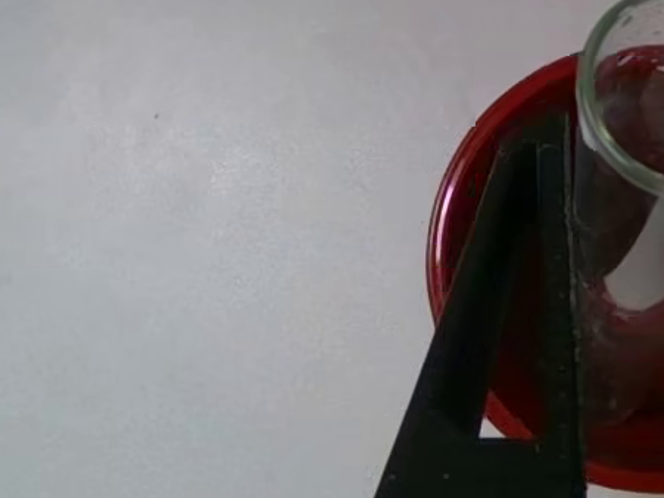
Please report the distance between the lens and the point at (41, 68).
Roughly 29.4 cm.
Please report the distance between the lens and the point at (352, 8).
Roughly 27.8 cm.
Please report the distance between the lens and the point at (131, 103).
Roughly 28.7 cm.
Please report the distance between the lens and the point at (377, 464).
Roughly 26.1 cm.
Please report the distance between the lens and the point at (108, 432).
Roughly 27.7 cm.
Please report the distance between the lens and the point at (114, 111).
Roughly 28.8 cm.
